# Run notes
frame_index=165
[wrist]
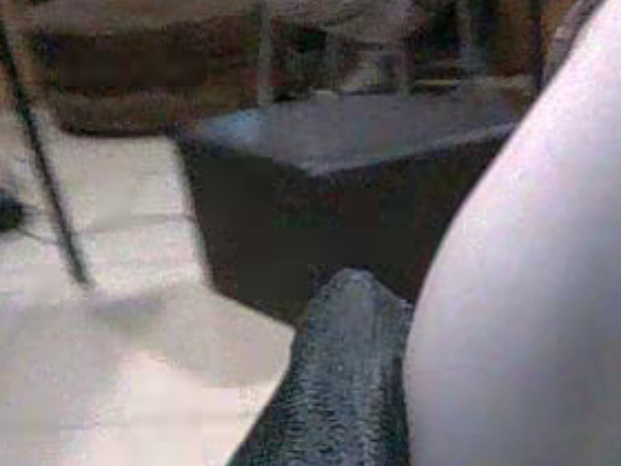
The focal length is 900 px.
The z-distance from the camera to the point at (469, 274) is 69 mm.
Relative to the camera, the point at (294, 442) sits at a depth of 63 mm.
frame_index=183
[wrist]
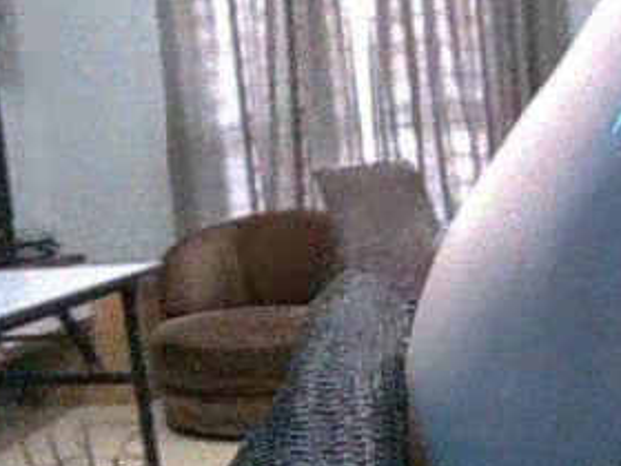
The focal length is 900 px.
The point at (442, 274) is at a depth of 78 mm.
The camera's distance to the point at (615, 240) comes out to 65 mm.
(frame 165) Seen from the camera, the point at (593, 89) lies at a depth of 64 mm.
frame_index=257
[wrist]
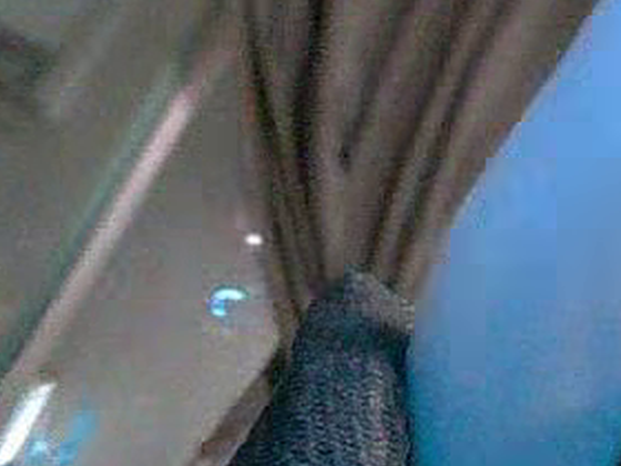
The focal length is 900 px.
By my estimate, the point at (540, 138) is 71 mm from the camera.
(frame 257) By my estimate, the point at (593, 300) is 68 mm from the camera.
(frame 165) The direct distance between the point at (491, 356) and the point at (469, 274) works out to 7 mm.
